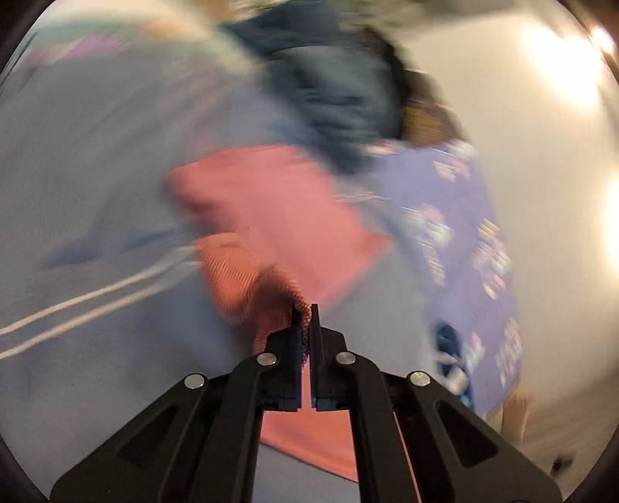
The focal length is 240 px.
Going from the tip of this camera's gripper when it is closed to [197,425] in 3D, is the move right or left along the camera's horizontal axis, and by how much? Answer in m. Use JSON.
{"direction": "left", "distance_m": 0.028}

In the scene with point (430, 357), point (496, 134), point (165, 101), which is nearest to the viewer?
point (165, 101)

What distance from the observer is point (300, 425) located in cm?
13.9

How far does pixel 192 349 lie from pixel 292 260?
0.451ft

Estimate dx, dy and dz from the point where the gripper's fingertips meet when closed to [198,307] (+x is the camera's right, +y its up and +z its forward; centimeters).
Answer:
(-7.8, -0.6, 2.7)

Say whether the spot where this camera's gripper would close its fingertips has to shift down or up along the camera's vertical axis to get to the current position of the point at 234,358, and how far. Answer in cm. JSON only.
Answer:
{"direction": "down", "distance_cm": 4.2}

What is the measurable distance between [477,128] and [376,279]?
3.987 ft

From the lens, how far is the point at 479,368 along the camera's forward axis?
2.627ft

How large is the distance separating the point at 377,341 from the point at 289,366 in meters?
0.229

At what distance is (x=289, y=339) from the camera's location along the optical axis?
0.087 meters

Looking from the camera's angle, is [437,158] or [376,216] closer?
[376,216]

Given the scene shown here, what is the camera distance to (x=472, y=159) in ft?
3.079

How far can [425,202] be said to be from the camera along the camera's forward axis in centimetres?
80.6

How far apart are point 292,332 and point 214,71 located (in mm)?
373

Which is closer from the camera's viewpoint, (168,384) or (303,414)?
(168,384)

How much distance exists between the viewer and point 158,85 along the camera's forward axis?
0.171 metres

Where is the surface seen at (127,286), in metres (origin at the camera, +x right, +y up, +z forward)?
(-0.122, -0.024, 0.126)

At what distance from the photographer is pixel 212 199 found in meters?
0.195

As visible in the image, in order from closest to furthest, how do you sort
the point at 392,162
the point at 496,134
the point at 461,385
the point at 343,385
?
the point at 343,385, the point at 461,385, the point at 392,162, the point at 496,134

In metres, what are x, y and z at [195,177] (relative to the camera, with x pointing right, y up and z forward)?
(-0.102, 0.068, 0.195)

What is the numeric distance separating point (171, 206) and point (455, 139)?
1.228 metres

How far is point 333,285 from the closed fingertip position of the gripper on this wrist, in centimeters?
15.4

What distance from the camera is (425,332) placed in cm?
37.1

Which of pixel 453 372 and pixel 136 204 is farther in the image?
pixel 453 372

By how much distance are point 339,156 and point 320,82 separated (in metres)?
0.172

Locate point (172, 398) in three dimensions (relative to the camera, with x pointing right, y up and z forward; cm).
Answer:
(-3.6, -3.9, 4.7)

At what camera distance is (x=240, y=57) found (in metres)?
0.385
